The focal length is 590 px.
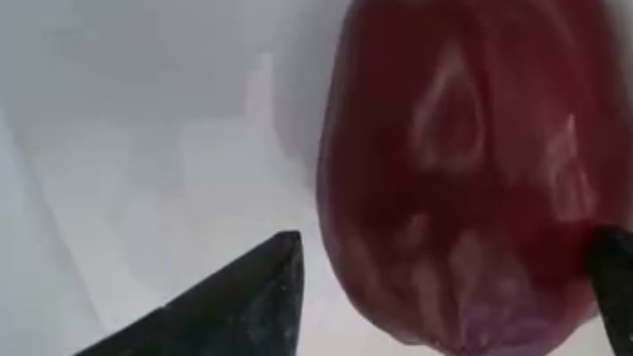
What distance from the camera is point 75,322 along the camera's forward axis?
6.50 inches

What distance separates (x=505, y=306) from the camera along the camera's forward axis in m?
0.103

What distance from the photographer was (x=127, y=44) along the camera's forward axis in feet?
0.451

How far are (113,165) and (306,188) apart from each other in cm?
4.9

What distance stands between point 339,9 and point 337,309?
8.8cm

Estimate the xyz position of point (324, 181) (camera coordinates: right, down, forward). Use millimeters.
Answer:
(2, 1, 121)

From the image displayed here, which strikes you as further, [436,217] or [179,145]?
[179,145]

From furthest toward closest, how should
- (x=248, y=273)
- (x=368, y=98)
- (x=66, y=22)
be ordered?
(x=66, y=22), (x=368, y=98), (x=248, y=273)

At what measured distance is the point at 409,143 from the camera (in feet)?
0.340

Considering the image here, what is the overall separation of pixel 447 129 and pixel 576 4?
36 millimetres

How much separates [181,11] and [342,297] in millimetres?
93

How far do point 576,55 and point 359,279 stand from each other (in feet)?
0.194

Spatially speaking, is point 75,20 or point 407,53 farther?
point 75,20

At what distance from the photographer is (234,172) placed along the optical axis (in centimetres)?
15.6

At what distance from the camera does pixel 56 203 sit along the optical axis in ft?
0.493

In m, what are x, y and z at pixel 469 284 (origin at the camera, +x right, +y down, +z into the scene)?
(0.027, 0.019, 0.103)

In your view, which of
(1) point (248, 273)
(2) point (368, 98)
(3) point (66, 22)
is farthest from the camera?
(3) point (66, 22)

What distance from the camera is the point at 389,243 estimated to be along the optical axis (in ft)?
0.359

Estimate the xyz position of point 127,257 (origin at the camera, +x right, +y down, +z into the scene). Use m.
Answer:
(-0.048, 0.021, 0.160)

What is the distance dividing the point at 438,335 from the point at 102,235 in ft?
0.299

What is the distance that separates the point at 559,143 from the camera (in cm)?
9.8

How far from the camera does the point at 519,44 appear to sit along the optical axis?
0.098m
